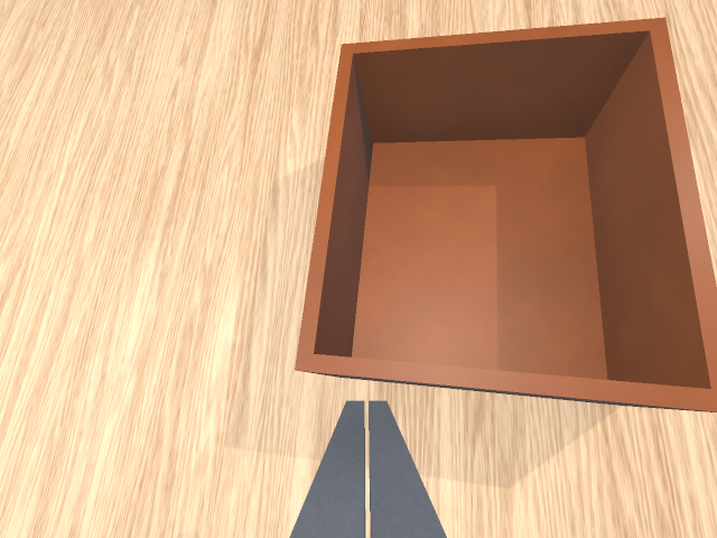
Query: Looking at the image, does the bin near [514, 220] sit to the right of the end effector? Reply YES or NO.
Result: YES
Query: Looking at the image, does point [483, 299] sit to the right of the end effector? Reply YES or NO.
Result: YES
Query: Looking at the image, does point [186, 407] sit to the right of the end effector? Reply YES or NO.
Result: NO
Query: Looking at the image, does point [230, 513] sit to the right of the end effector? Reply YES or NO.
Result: NO
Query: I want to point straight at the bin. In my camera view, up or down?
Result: up
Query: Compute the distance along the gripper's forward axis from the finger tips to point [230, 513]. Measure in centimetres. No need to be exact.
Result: 10
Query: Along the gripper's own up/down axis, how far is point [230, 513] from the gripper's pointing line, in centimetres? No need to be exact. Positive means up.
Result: -12
